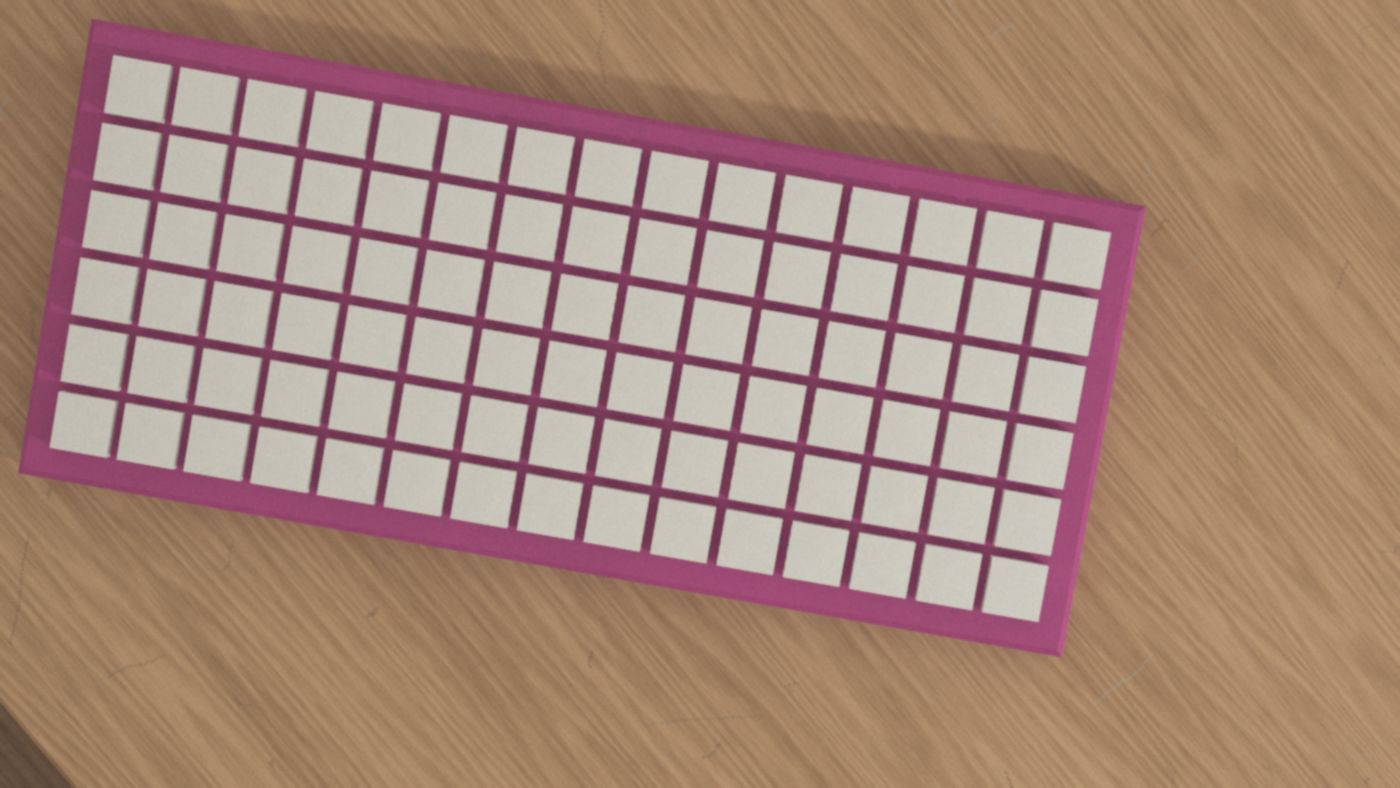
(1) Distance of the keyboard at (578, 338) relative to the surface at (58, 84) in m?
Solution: Just about 0.168 meters.
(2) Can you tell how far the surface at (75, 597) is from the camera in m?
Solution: About 0.511 meters.
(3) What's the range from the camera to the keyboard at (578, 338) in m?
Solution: The camera is 0.493 meters from the keyboard at (578, 338).
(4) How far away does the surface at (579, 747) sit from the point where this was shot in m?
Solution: Somewhere near 0.512 meters.
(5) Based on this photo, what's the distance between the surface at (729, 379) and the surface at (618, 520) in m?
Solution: roughly 0.050 meters
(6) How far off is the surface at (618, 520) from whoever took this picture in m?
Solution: Maybe 0.493 meters.
